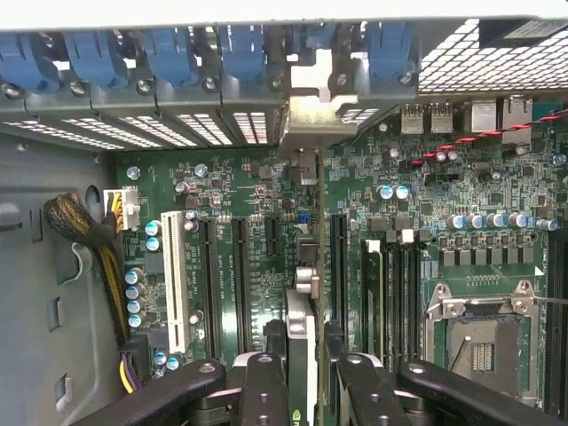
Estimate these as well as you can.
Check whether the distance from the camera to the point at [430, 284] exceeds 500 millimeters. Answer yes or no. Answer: No.
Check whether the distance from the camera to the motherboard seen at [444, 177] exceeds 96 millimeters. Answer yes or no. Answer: Yes.
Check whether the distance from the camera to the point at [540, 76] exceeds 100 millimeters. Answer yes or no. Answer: Yes.
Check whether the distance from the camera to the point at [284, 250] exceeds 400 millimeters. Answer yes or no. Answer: No.
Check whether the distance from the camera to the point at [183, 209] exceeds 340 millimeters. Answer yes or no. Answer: No.
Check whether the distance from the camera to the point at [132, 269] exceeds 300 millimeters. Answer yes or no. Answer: No.
